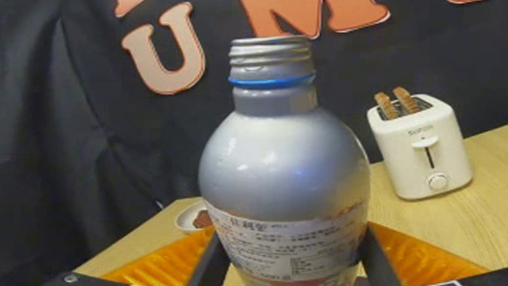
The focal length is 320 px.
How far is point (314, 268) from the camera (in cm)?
10.8
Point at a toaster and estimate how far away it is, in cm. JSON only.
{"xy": [414, 125], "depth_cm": 44.4}
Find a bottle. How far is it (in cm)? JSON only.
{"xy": [286, 164], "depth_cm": 9.6}
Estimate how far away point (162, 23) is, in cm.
100.5
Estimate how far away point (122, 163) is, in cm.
121.8
